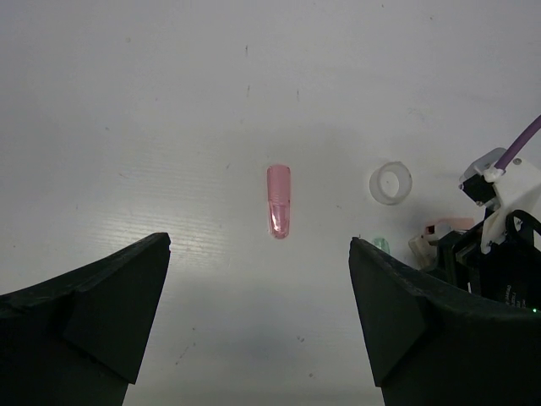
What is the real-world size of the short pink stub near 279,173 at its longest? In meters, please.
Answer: Probably 0.086 meters.
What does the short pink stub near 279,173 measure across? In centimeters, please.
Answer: roughly 2.6 centimeters
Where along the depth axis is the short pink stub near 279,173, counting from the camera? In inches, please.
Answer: Roughly 15.3 inches from the viewpoint.
